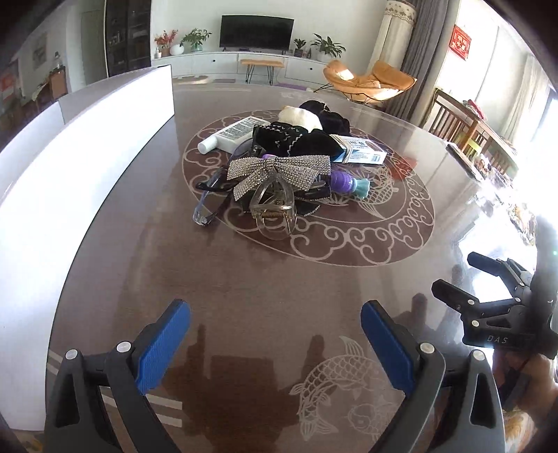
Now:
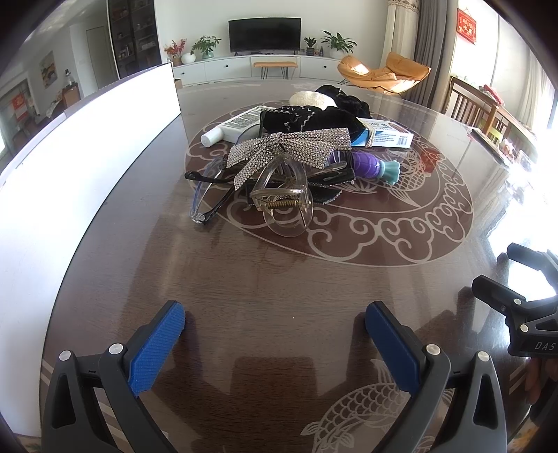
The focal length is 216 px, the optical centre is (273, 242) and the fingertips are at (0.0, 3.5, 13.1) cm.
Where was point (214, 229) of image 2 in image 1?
[211, 230]
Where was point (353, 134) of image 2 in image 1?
[331, 155]
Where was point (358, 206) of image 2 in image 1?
[332, 216]
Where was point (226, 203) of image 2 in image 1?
[224, 209]
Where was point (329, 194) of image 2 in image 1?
[309, 208]
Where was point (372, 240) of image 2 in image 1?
[341, 245]
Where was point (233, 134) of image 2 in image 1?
[227, 144]
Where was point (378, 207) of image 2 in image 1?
[349, 217]
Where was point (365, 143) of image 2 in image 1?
[342, 160]
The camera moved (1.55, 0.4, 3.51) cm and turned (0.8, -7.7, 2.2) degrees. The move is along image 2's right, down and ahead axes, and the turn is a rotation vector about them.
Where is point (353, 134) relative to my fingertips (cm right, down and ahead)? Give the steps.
In image 1: (331, 155)
Lens distortion: too large to triangulate
Depth by eye ≈ 16.0 cm
Right of the camera ≈ 6.9 cm
Down from the camera ≈ -9.3 cm
Offset = (right, down, depth) − fingertips = (6.9, -9.3, 16.0) − (0.0, 3.5, 13.1) = (6.9, -12.8, 2.9) cm
Between the fingers? no
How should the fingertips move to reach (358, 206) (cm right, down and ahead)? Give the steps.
In image 1: (332, 216)
Lens distortion: small
With the camera's turn undone = (332, 216) rotated by (-0.8, 7.7, -2.2) degrees = (363, 215)
Parallax in y = 215 − 206 = 9 px, too small to triangulate
Depth by eye ≈ 16.3 cm
Right of the camera ≈ 6.9 cm
Down from the camera ≈ -2.9 cm
Offset = (right, down, depth) − fingertips = (6.9, -2.9, 16.3) − (0.0, 3.5, 13.1) = (6.9, -6.4, 3.2) cm
Between the fingers? no
